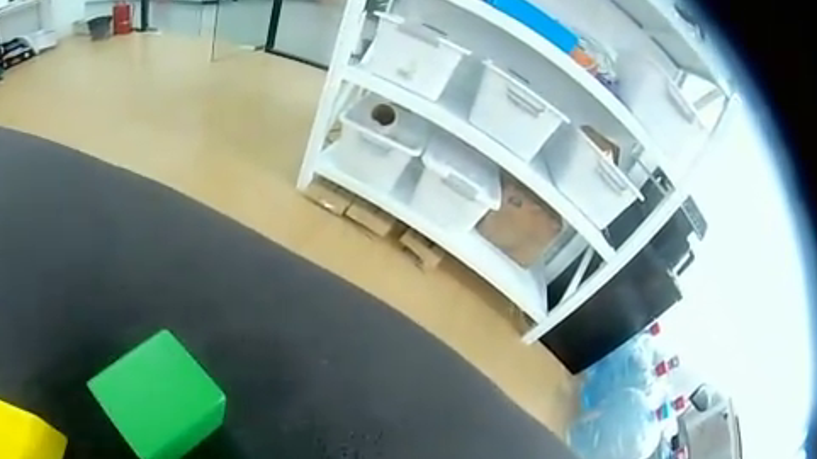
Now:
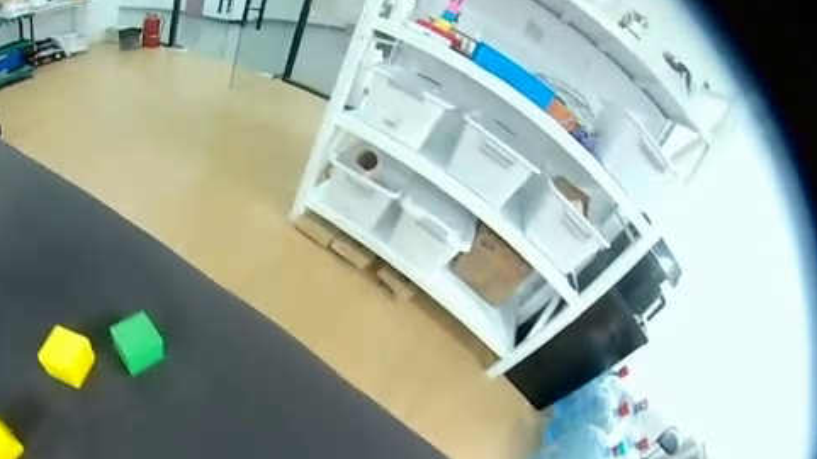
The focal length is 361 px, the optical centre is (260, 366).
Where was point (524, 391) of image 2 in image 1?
[559, 356]
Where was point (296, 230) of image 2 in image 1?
[306, 200]
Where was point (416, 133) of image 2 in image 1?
[434, 82]
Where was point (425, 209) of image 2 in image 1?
[449, 166]
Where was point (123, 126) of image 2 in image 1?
[102, 111]
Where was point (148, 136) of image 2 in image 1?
[131, 118]
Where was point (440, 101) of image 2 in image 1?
[456, 46]
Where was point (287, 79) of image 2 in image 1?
[271, 49]
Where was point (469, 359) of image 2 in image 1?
[504, 326]
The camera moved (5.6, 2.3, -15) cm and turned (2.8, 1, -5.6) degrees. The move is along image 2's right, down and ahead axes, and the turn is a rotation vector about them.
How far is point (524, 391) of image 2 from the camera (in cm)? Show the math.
In image 1: (559, 356)
Lens distortion: too large to triangulate
Depth ≈ 127.3 cm
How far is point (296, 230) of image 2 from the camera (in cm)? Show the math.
In image 1: (306, 200)
Lens distortion: too large to triangulate
Depth ≈ 142.8 cm
